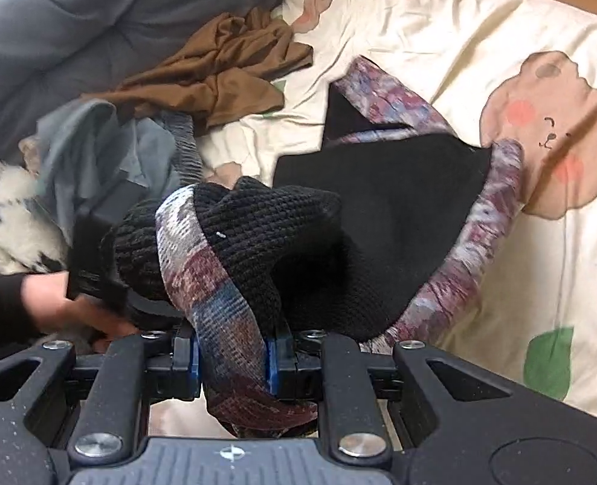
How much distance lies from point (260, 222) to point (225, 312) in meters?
0.03

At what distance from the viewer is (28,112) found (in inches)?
29.22

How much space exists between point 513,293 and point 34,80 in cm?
86.2

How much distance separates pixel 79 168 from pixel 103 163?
37mm

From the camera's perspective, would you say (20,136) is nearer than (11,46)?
No

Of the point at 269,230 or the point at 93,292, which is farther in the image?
the point at 93,292

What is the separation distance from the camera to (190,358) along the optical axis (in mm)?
96

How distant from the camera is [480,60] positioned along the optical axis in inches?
20.13

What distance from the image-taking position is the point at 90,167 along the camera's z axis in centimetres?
60.9

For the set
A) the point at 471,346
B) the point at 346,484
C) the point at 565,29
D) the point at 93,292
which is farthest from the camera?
the point at 565,29

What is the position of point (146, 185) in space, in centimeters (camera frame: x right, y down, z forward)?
(-21.2, -7.9, 60.3)

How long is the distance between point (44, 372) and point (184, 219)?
0.165ft

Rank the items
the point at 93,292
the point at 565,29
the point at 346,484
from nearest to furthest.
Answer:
the point at 346,484 → the point at 93,292 → the point at 565,29

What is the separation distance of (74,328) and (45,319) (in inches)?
1.11

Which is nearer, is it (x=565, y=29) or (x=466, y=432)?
(x=466, y=432)

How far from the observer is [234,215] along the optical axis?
110mm

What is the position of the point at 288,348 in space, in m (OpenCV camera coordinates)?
(-0.002, 0.025, 0.103)

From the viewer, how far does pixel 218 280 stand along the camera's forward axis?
0.10 meters

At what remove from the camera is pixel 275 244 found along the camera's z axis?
0.12m

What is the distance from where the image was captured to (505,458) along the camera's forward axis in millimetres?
58

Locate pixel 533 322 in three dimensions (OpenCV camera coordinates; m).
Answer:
(0.215, 0.075, 0.367)

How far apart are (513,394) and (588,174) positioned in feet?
1.38

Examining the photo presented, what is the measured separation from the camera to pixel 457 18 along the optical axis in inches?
21.77
